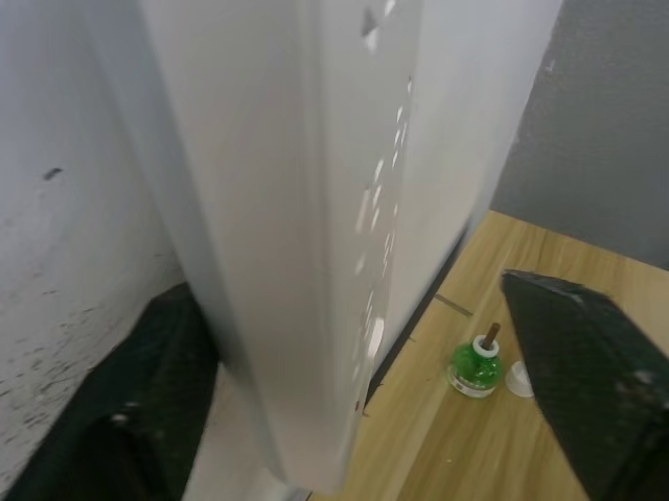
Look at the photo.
Tell me the distance between the camera and the point at (411,479). Roughly is fine. Answer: 307 mm
Which sits closer to the camera, the point at (612,361) or the point at (522,249), in this frame? Answer: The point at (612,361)
Could you work out the distance between the point at (566,429) and the point at (522,249)? Roughly is fine. Answer: 509 mm
How much is the distance from the point at (325,331) to the point at (411,479)? Roughly is fine. Answer: 287 mm
